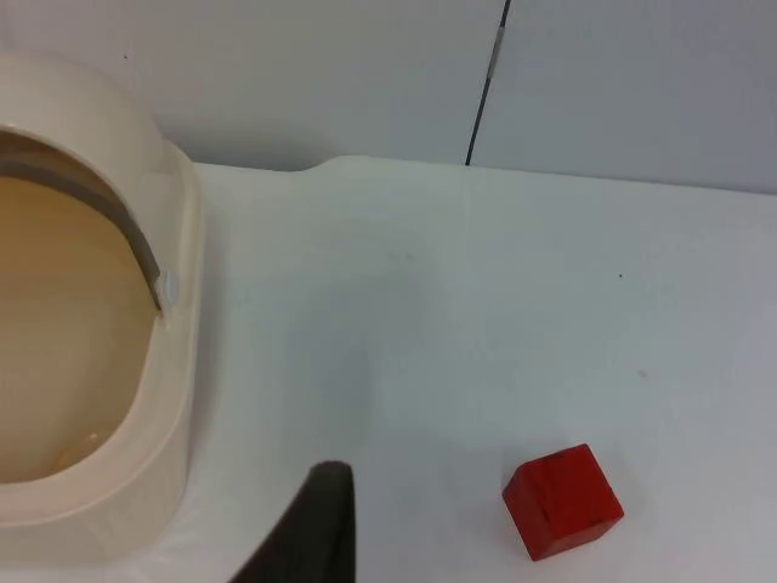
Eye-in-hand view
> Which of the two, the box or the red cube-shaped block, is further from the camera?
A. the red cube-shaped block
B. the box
A
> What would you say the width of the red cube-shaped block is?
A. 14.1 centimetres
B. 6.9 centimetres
B
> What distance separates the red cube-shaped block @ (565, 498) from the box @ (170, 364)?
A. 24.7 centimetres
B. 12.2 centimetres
A
